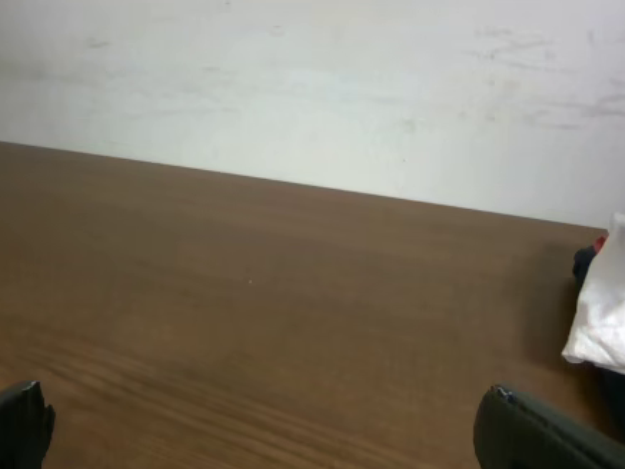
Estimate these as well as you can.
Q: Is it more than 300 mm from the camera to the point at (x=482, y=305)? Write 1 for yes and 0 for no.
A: 1
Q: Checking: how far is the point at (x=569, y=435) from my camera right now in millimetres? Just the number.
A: 74
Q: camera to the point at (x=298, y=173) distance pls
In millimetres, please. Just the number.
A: 651
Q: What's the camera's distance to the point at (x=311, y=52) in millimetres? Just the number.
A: 573
